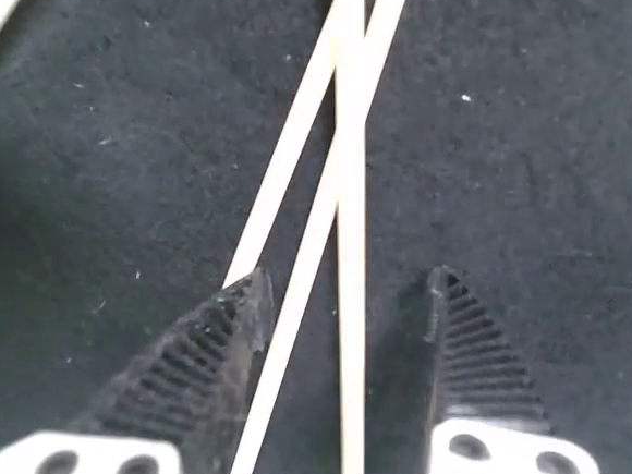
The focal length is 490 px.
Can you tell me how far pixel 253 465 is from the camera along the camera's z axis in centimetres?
13.7

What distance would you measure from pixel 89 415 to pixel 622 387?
0.429 feet

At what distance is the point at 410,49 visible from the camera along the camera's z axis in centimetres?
10.8

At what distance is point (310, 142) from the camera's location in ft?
0.37

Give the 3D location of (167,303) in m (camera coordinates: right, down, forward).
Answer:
(-0.037, 0.017, 0.124)

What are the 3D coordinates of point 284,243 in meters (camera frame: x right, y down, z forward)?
(-0.008, 0.002, 0.119)

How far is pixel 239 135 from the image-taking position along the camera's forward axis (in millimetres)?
112

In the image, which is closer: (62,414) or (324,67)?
(324,67)

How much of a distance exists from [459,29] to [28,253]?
11.3 cm

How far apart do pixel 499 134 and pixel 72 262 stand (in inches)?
4.19

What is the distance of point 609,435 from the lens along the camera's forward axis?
0.14 metres

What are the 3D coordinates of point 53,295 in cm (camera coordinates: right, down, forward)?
(-6.6, 1.5, 12.3)

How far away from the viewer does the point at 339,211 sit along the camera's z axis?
0.12 metres

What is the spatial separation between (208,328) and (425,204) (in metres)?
0.06

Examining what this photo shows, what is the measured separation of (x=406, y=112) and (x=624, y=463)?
11.8 centimetres

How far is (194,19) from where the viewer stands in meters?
0.11

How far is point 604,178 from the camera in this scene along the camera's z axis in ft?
0.39

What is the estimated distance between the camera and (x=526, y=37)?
108 mm

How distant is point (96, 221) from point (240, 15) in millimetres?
59
